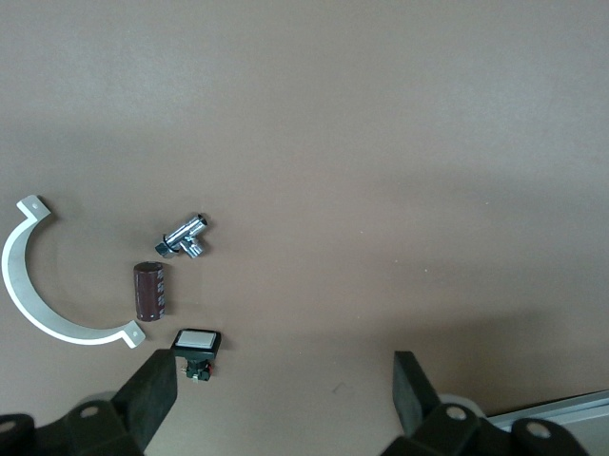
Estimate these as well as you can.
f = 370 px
What's the distance to the dark cylinder near 151,290 from the camera position, in cm?
=> ~39.9 centimeters
Please report the distance between the lens and the white curved bracket near 38,304. Answer in cm.
=> ~42.5 centimeters
Which is farther from the spot the photo was taken from, the metal fitting near 185,237 or pixel 7,342?
=> pixel 7,342
distance from the white curved bracket near 38,304 to the metal fitting near 185,237, in cm?
=> ~20.5 centimeters
How far apart are pixel 7,342 and the dark cylinder near 151,290 in real space, point to point, in cm?
=> ~21.6 centimeters
